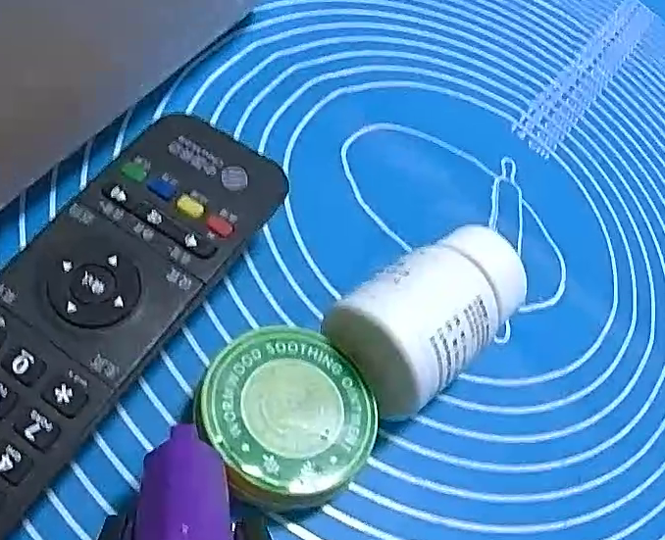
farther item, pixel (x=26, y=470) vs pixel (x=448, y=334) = Pixel (x=448, y=334)
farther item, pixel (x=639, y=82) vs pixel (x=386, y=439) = Pixel (x=639, y=82)
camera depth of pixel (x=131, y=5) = 193mm
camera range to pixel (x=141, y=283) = 190mm
